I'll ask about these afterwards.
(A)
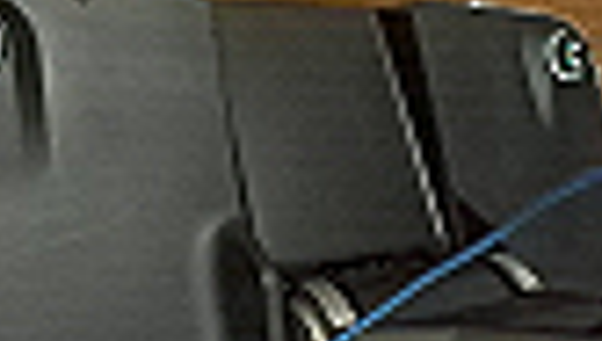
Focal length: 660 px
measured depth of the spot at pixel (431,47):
60 centimeters
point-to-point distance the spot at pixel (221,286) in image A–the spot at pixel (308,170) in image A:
14 centimeters
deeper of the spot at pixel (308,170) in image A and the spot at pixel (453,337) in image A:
The spot at pixel (308,170) in image A
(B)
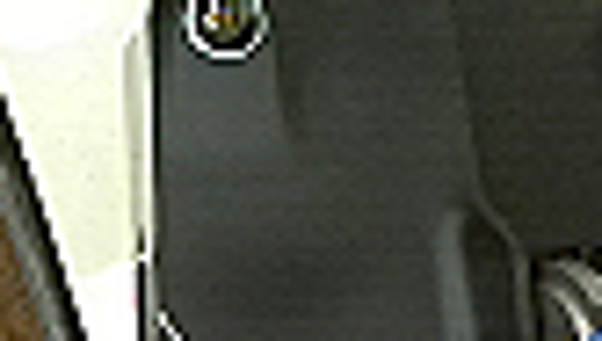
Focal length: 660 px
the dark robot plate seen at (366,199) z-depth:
45 centimeters
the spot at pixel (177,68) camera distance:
45 centimeters
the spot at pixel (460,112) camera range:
47 centimeters
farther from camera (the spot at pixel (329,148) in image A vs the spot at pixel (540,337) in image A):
The spot at pixel (329,148) in image A
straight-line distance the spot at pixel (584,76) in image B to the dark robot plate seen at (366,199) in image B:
24 centimeters
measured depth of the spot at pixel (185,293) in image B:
42 centimeters
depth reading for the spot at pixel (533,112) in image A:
64 centimeters
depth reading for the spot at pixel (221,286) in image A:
47 centimeters
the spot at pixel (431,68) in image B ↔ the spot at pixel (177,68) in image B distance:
18 centimeters
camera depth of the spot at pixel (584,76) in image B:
54 centimeters
